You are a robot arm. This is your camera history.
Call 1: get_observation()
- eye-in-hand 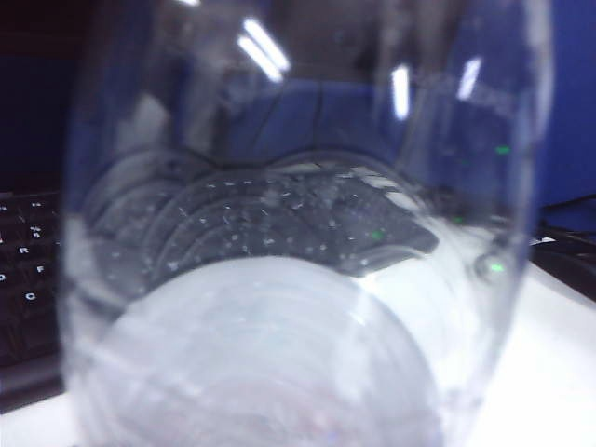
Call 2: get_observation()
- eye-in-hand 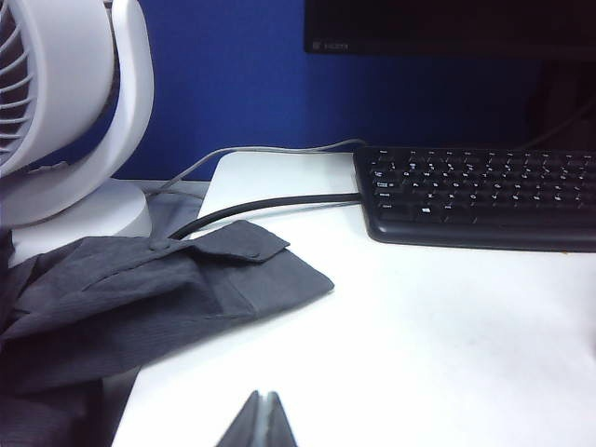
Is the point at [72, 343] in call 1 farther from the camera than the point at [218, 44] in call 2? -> No
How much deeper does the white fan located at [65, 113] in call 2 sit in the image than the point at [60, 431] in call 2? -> 4.5 inches
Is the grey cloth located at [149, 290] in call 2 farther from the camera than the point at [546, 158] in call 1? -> No
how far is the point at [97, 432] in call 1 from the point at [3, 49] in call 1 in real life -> 8.1 inches
